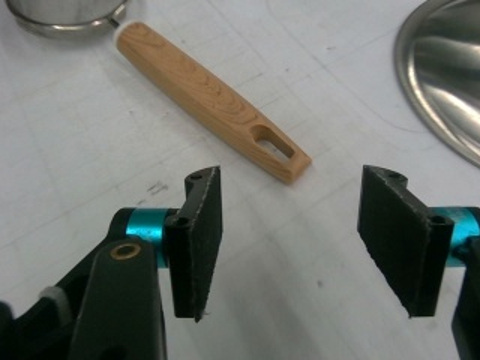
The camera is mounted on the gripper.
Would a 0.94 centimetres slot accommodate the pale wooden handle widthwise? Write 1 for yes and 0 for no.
0
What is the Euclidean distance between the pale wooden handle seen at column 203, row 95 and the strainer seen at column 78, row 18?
11.8 centimetres
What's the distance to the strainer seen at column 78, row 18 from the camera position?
20.4 centimetres
